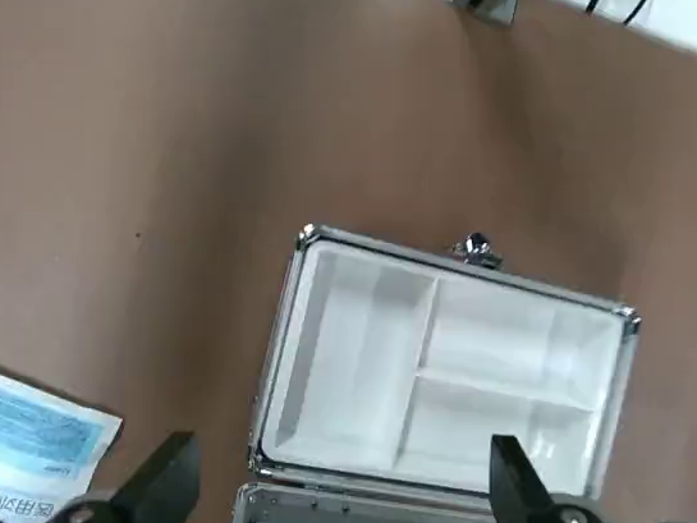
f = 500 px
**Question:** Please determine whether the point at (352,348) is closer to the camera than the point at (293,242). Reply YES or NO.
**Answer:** YES

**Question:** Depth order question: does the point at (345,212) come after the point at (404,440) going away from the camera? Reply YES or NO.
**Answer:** YES

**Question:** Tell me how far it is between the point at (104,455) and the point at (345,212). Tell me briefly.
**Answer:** roughly 11.0in

